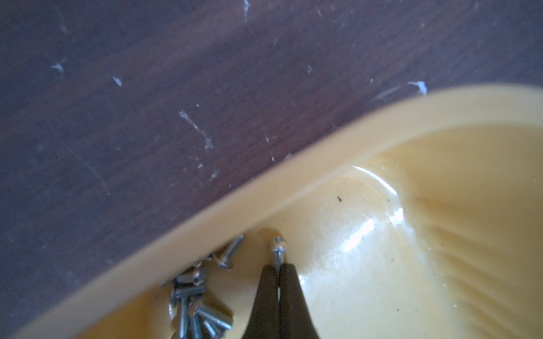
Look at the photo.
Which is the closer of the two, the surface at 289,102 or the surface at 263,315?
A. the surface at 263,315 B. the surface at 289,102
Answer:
A.
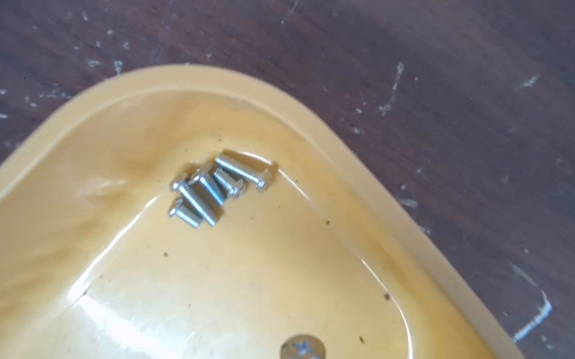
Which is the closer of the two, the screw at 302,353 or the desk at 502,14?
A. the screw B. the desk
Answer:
A.
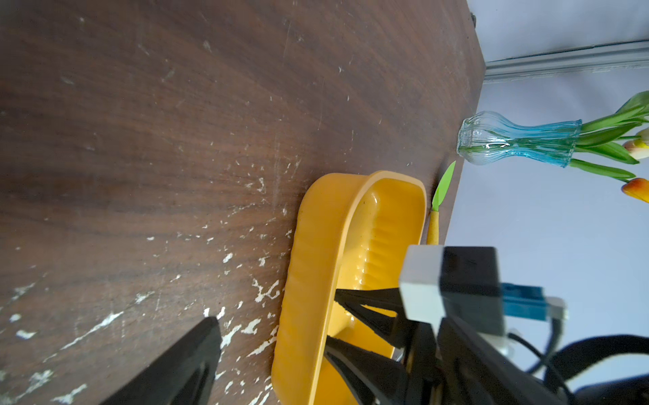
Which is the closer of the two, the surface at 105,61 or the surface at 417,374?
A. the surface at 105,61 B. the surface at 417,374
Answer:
A.
